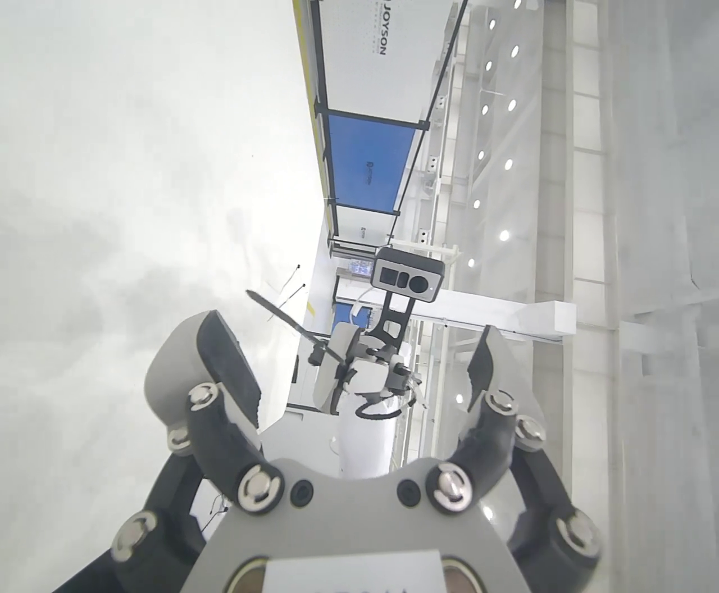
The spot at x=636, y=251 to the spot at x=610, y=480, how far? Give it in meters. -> About 2.698 meters.
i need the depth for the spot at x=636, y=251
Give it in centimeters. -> I'd say 283.9 centimeters.
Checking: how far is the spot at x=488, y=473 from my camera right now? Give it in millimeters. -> I'd say 67 millimeters.
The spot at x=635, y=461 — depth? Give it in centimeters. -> That's 270.5 centimeters.
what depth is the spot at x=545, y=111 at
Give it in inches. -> 150.1 inches, roughly.
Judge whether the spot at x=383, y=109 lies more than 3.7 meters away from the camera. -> no
